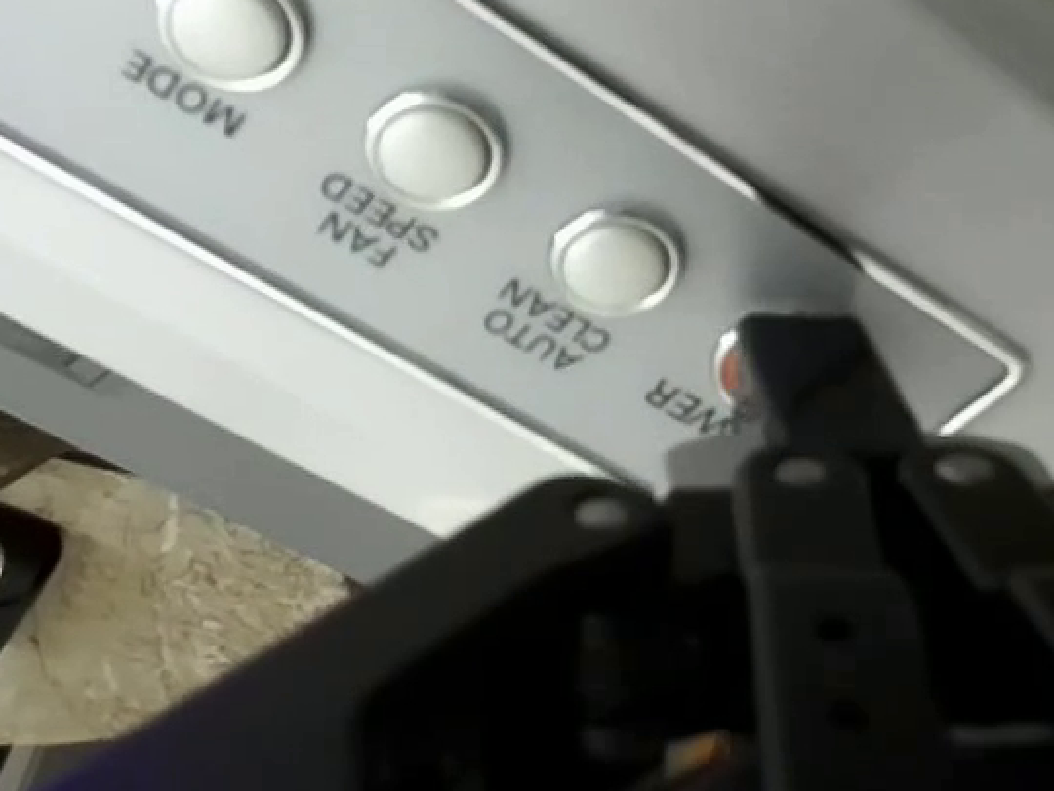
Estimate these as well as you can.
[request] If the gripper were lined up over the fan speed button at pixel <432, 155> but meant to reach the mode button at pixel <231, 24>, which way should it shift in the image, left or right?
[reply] Left
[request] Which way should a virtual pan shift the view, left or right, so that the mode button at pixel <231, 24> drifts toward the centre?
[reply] Left
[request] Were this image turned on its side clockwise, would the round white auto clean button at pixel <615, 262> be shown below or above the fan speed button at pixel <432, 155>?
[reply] Below
